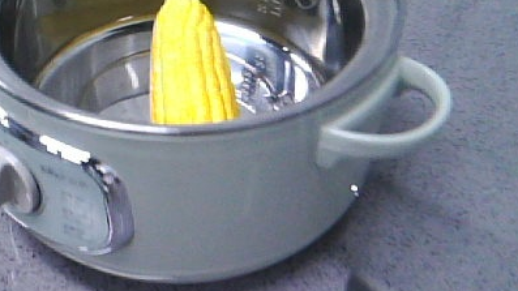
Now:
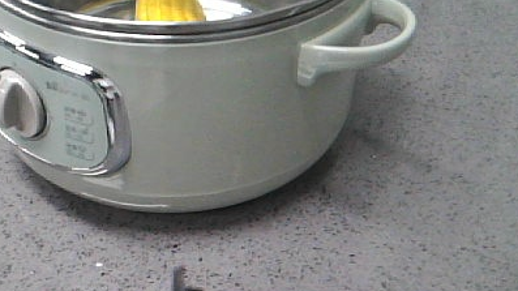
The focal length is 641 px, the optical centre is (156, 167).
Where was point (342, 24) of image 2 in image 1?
[368, 101]
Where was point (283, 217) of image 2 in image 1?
[300, 280]
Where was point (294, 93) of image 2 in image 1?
[312, 173]
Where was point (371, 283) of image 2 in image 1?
out of view
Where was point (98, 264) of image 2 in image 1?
out of view
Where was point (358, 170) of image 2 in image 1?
[380, 223]
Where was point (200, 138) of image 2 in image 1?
[210, 220]
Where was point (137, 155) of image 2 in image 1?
[143, 235]
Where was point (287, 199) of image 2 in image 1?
[304, 258]
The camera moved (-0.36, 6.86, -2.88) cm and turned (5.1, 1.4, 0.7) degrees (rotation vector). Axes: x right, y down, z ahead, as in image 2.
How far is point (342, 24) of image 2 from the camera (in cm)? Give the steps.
Match in image 1: (368, 101)
Lens distortion: small
Corrected for the turn = (368, 101) rotated by (-5.1, -1.4, -0.7) degrees = (349, 156)
Parallax in y = 156 − 24 = 132 px
Pixels from centre = 156 − 167 = -11 px
Depth = (focal length × move down − pixels from centre × move ahead) / parallax = (641 × 6.86 − (-11) × (-2.88)) / 132 = (4397.26 − 31.68) / 132 = 4365.58 / 132 = 33.1 cm
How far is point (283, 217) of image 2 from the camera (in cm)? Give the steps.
Match in image 1: (300, 280)
Lens distortion: small
Corrected for the turn = (300, 280) rotated by (-5.1, -1.4, -0.7) degrees = (288, 337)
Parallax in y = 337 − 217 = 120 px
Pixels from centre = 337 − 167 = 170 px
Depth = (focal length × move down − pixels from centre × move ahead) / parallax = (641 × 6.86 − 170 × (-2.88)) / 120 = (4397.26 − (-489.6)) / 120 = 4886.86 / 120 = 40.7 cm
